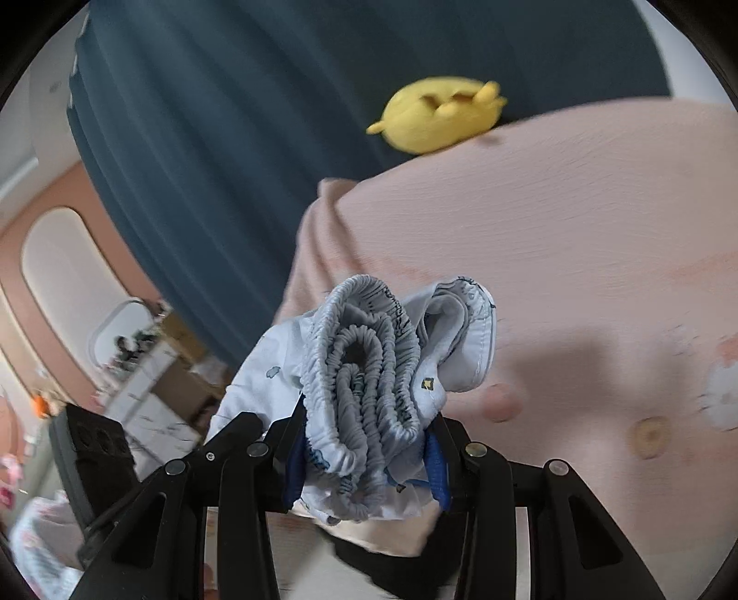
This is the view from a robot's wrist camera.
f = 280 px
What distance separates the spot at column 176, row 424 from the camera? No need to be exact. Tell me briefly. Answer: 143 cm.
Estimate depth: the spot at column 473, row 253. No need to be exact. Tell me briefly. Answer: Maybe 37 cm.
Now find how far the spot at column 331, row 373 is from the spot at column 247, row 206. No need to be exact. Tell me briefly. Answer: Just about 71 cm.
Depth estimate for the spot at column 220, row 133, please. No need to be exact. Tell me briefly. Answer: 52 cm or so.
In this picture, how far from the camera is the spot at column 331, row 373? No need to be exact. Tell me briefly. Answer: It's 10 cm away.
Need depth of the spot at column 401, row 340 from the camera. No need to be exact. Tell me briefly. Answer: 12 cm or so.
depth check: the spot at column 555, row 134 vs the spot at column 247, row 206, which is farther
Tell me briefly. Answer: The spot at column 247, row 206 is further.
